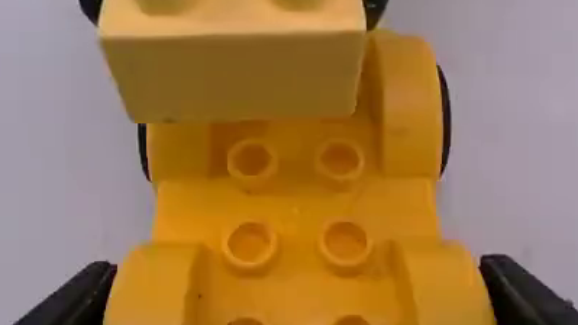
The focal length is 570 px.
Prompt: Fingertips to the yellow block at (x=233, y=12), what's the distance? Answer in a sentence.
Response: The straight-line distance between the gripper tips and the yellow block at (x=233, y=12) is 2.0 inches.

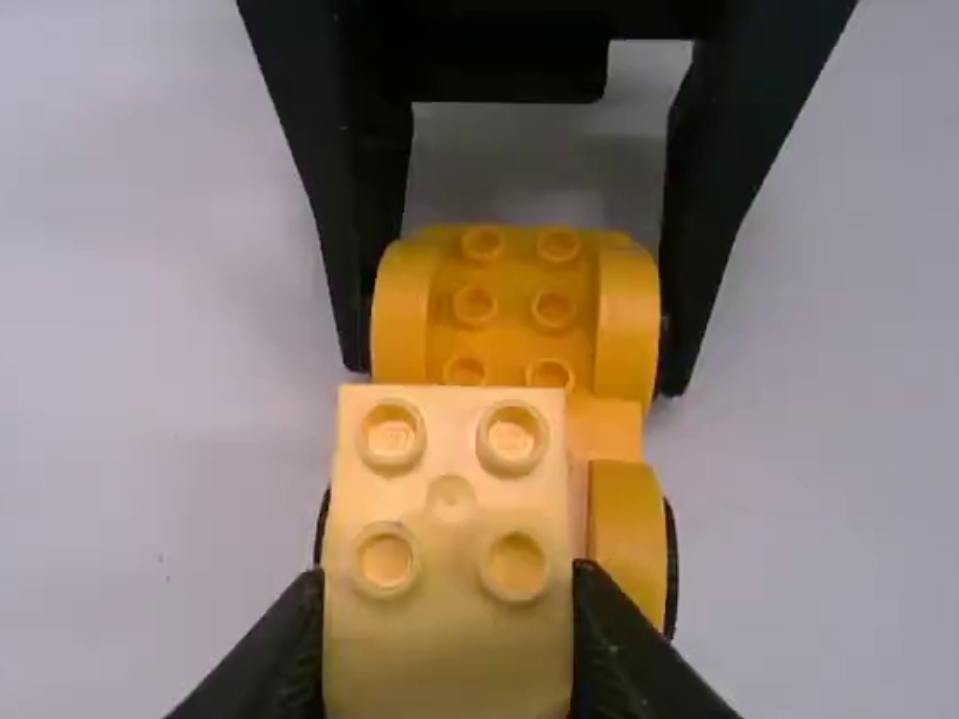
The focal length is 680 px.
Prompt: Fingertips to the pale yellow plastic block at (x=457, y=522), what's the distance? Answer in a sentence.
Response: The straight-line distance between the gripper tips and the pale yellow plastic block at (x=457, y=522) is 0.6 inches.

